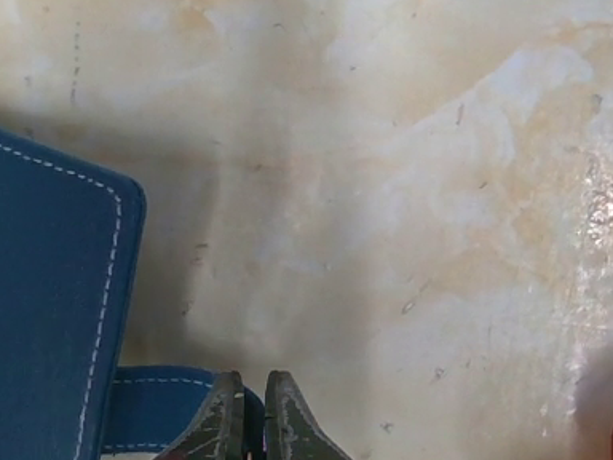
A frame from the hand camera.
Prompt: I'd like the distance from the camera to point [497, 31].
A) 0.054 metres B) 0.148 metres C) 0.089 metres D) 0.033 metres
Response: B)

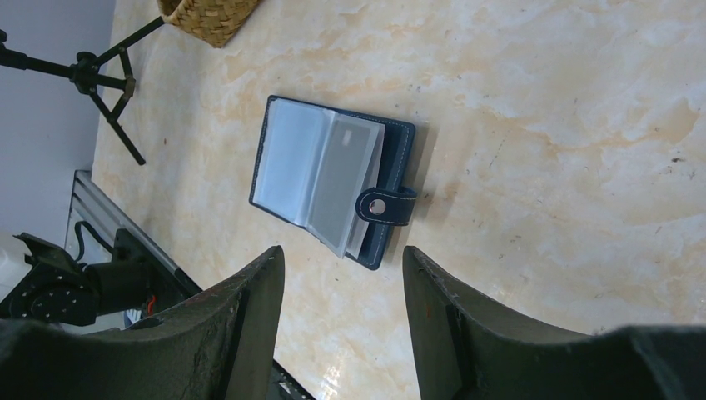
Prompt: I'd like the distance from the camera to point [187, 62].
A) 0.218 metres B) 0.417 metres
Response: B)

